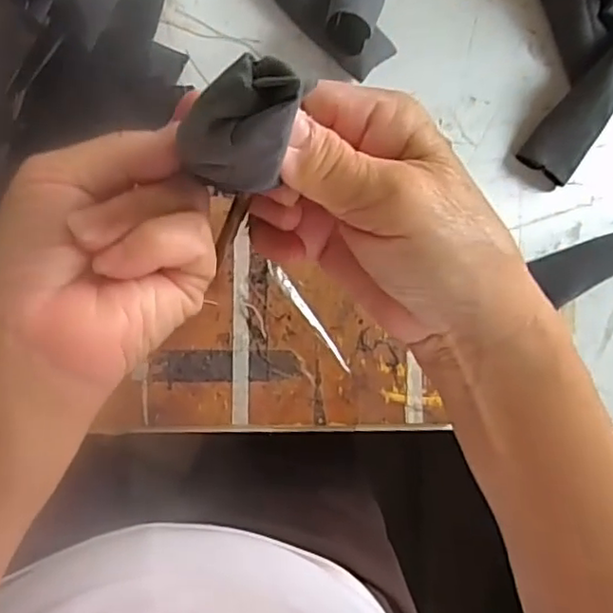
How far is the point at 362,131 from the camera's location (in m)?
0.208

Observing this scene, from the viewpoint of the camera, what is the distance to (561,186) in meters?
0.436

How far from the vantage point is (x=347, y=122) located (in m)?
0.208

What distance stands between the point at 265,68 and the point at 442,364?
13.7 centimetres

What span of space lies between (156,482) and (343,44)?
0.682 metres

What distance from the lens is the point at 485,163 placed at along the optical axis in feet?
1.387

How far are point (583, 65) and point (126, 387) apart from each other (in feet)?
1.191

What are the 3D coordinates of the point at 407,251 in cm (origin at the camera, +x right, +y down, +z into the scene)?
(2.9, -1.8, 20.0)

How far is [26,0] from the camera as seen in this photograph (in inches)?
12.95

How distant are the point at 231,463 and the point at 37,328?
28.85 inches

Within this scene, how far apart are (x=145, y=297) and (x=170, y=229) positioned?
0.075 feet

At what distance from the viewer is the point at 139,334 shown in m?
0.191

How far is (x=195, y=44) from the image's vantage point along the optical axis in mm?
379

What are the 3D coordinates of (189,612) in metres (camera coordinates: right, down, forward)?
(-0.062, 0.151, 0.318)

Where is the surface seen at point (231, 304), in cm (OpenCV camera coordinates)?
(-4.8, -0.3, 36.4)

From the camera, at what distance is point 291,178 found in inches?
7.74

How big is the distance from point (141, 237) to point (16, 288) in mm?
40

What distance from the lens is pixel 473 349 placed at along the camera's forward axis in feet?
0.752
